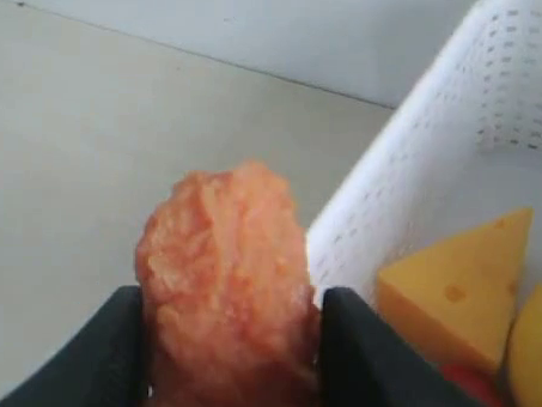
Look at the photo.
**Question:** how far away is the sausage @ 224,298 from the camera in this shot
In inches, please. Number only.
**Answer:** 3.9

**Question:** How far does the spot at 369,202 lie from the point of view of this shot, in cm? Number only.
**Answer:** 21.2

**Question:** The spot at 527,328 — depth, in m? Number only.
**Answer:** 0.204

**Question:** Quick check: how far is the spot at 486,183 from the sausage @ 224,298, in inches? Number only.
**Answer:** 9.1

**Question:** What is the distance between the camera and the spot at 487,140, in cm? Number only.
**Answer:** 31.3

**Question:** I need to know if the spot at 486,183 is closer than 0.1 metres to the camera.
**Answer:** Nope.

